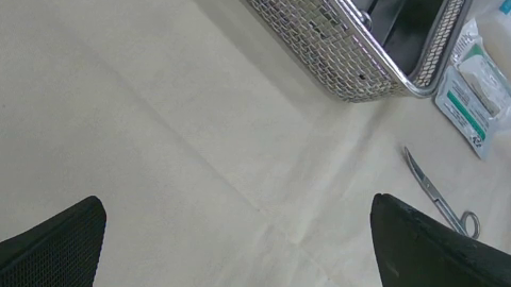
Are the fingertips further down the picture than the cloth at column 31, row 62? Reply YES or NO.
YES.
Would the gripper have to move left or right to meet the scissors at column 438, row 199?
That's right.
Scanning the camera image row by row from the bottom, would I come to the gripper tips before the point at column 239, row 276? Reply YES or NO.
NO.
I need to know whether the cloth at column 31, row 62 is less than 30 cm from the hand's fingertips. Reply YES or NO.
YES
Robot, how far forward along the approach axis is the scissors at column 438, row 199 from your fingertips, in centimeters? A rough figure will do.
The scissors at column 438, row 199: 15 cm.
